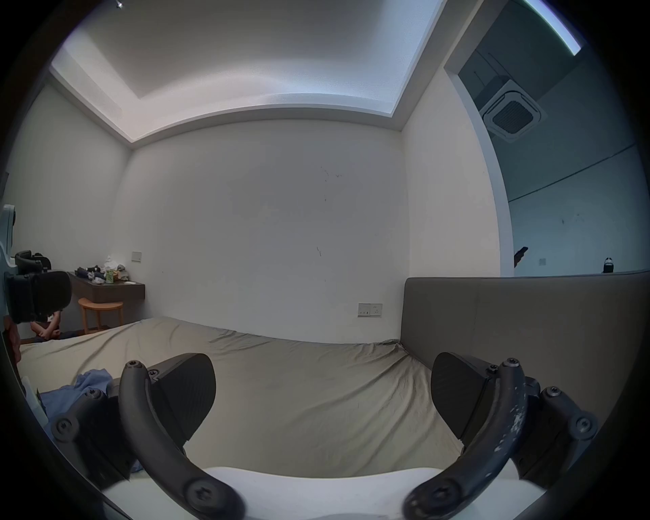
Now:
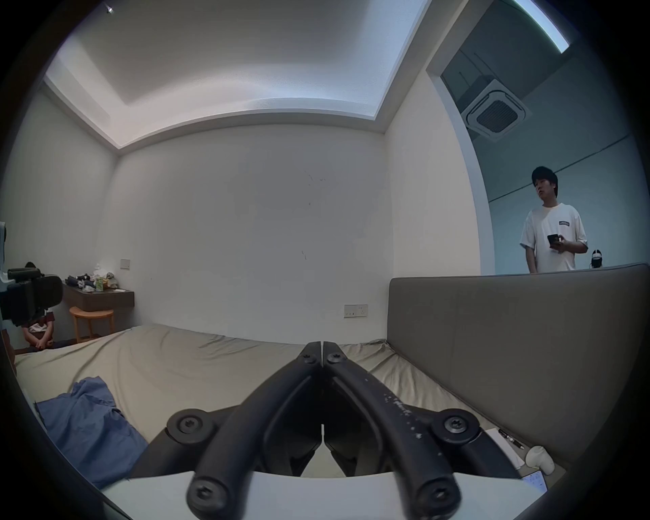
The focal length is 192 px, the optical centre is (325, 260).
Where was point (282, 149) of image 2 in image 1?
[297, 145]
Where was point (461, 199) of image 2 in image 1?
[481, 198]
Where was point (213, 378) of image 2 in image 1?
[223, 374]
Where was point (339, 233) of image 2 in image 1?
[355, 230]
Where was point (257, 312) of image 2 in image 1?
[270, 308]
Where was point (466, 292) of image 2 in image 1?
[485, 294]
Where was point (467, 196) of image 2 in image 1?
[486, 195]
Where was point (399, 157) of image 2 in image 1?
[417, 154]
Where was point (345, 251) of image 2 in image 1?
[360, 249]
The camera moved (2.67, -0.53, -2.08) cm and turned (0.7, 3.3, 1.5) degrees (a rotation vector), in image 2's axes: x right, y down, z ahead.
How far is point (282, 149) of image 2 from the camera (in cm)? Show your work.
Match in image 1: (297, 145)
Lens distortion: too large to triangulate
Depth ≈ 145.1 cm
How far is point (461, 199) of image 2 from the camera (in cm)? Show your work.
Match in image 1: (481, 198)
Lens distortion: too large to triangulate
Depth ≈ 70.5 cm
